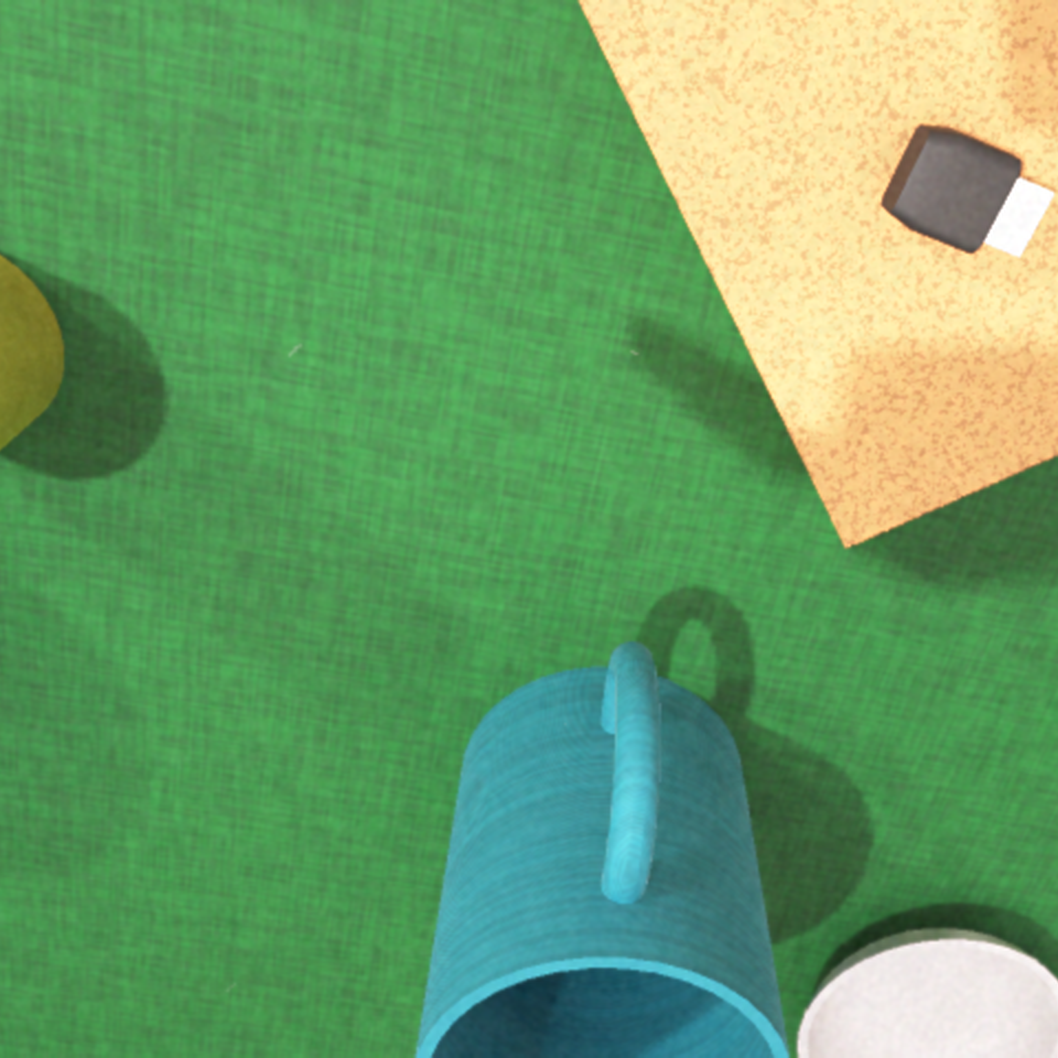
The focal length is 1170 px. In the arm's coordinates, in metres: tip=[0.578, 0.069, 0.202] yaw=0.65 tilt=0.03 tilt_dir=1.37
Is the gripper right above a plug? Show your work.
Plug: pixel (964, 192)
Spot straight below the gripper: (568, 225)
Gap right in the image: about 0.080 m
Gap up in the image: about 0.016 m
Image right, in the arm's axes = (cos(yaw), sin(yaw)) = (cos(0.65), sin(0.65)) = (0.796, 0.605)
Image up, in the arm's axes = (-sin(yaw), cos(yaw)) = (-0.605, 0.796)
Move = gap right * image right + gap up * image up = 0.080 * (0.796, 0.605) + 0.016 * (-0.605, 0.796) = (0.054, 0.061) m
Goal = tip + move = (0.578, 0.069) + (0.054, 0.061) = (0.632, 0.130) m
Distance to move = sqrt(0.054^2 + 0.061^2) = 0.081 m
Lined up (within 0.02 m)? 0.081 >= 0.02, so no
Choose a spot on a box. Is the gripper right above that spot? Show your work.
Box: pixel (891, 307)
Spot straight below the gripper: (568, 225)
Gap right in the image: about 0.071 m
Gap up in the image: about -0.011 m
Image right, in the arm's axes = (cos(yaw), sin(yaw)) = (cos(0.65), sin(0.65)) = (0.796, 0.605)
Image up, in the arm's axes = (-sin(yaw), cos(yaw)) = (-0.605, 0.796)
Move = gap right * image right + gap up * image up = 0.071 * (0.796, 0.605) + (-0.011) * (-0.605, 0.796) = (0.063, 0.034) m
Goal = tip + move = (0.578, 0.069) + (0.063, 0.034) = (0.641, 0.103) m
Distance to move = sqrt(0.063^2 + 0.034^2) = 0.072 m
Lined up (within 0.02 m)? 0.072 >= 0.02, so no
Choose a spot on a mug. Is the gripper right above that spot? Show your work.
Mug: pixel (589, 913)
Spot straight below the gripper: (568, 225)
Gap right in the image: about 0.004 m
Gap up in the image: about -0.124 m
Image right, in the arm's axes = (cos(yaw), sin(yaw)) = (cos(0.65), sin(0.65)) = (0.796, 0.605)
Image up, in the arm's axes = (-sin(yaw), cos(yaw)) = (-0.605, 0.796)
Move = gap right * image right + gap up * image up = 0.004 * (0.796, 0.605) + (-0.124) * (-0.605, 0.796) = (0.078, -0.096) m
Goal = tip + move = (0.578, 0.069) + (0.078, -0.096) = (0.656, -0.027) m
Distance to move = sqrt(0.078^2 + (-0.096)^2) = 0.124 m
Lined up (within 0.02 m)? 0.124 >= 0.02, so no
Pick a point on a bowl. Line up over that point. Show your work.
Bowl: pixel (937, 1001)
Spot straight below the gripper: (568, 225)
Gap right in the image: about 0.118 m
Gap up in the image: about -0.258 m
Image right, in the arm's axes = (cos(yaw), sin(yaw)) = (cos(0.65), sin(0.65)) = (0.796, 0.605)
Image up, in the arm's axes = (-sin(yaw), cos(yaw)) = (-0.605, 0.796)
Move = gap right * image right + gap up * image up = 0.118 * (0.796, 0.605) + (-0.258) * (-0.605, 0.796) = (0.250, -0.134) m
Goal = tip + move = (0.578, 0.069) + (0.250, -0.134) = (0.828, -0.065) m
Distance to move = sqrt(0.250^2 + (-0.134)^2) = 0.284 m
Lined up already (within 0.02 m)? 0.284 >= 0.02, so no
